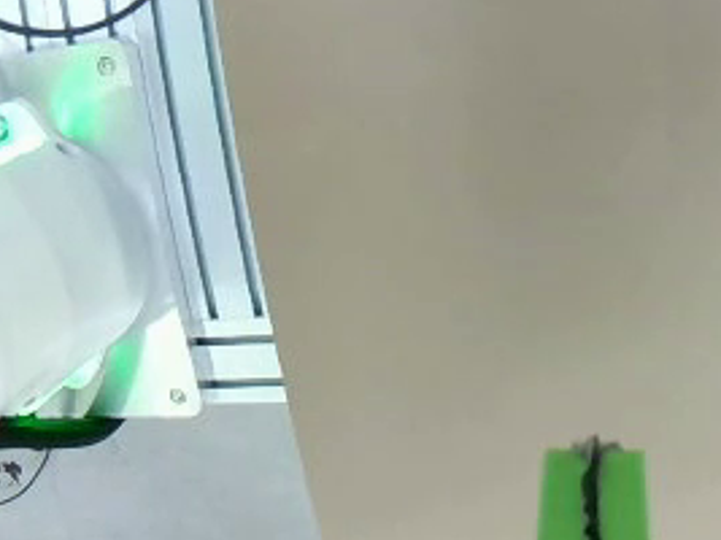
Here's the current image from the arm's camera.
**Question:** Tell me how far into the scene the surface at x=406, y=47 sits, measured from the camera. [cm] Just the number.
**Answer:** 36.1

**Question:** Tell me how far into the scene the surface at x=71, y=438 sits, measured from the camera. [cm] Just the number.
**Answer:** 60.5

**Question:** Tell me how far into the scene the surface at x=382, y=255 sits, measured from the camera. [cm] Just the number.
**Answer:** 39.4

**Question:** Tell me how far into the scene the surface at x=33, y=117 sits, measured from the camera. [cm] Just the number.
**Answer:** 54.9

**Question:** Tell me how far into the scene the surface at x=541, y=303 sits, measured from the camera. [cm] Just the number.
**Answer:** 38.7

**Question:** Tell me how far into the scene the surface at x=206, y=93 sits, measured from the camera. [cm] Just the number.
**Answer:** 54.7

